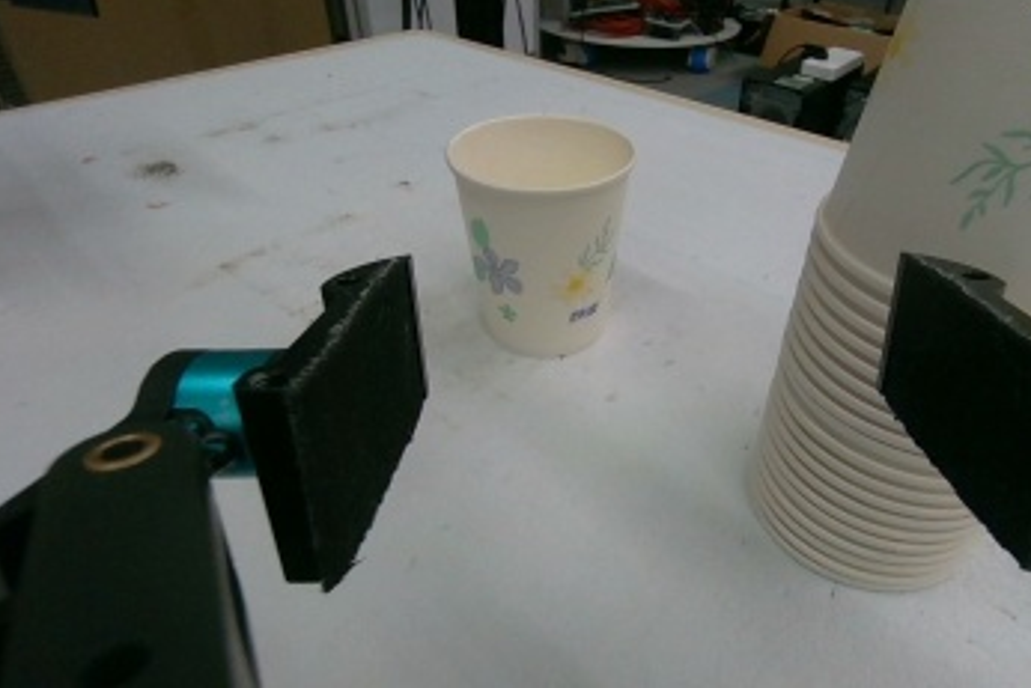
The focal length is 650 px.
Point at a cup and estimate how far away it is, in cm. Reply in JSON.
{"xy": [543, 165], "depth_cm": 27.3}
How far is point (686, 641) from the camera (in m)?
0.176
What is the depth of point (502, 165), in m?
0.266
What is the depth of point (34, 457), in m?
0.219
